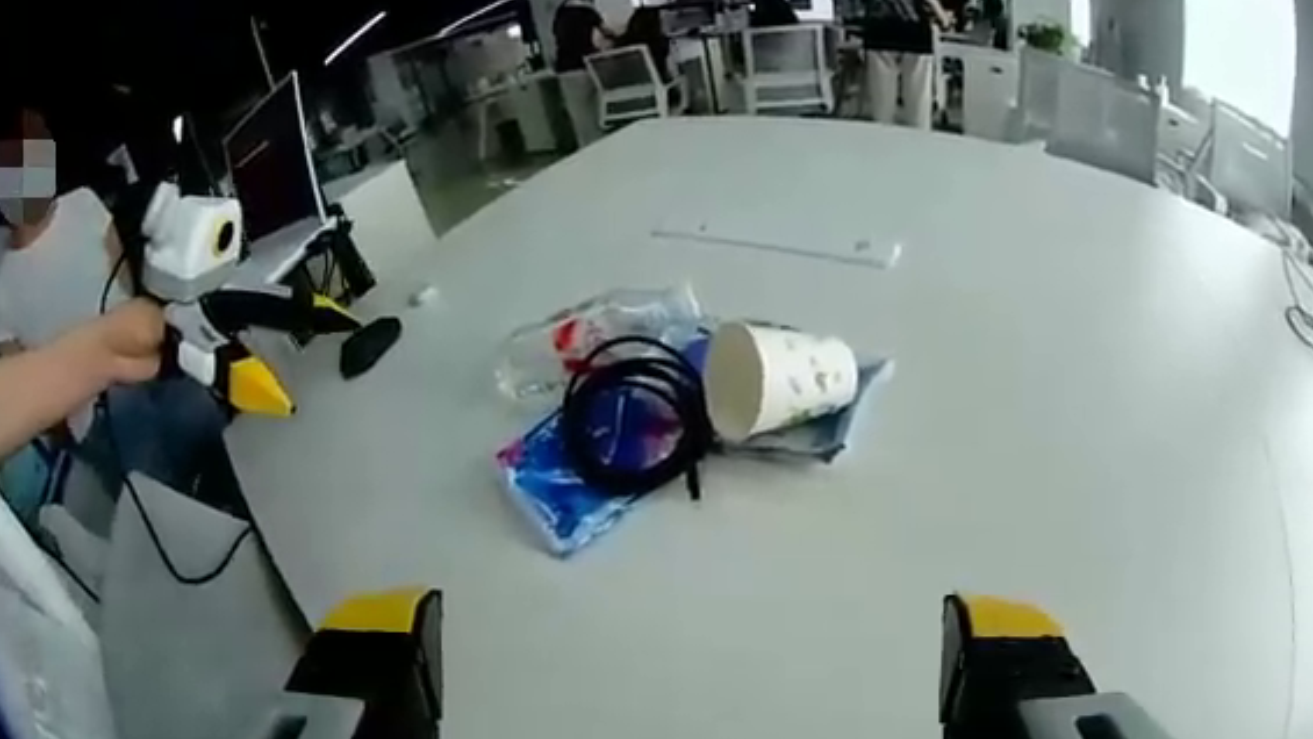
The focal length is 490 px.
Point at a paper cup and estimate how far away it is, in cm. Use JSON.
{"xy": [784, 377], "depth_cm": 27.0}
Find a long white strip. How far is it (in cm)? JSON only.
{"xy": [775, 242], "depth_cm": 53.3}
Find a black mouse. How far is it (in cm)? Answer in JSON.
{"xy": [372, 347], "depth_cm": 51.4}
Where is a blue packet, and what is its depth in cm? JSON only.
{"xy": [556, 472], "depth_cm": 31.9}
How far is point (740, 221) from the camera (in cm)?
58.9
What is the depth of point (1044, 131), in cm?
131.3
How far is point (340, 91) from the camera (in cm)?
346.9
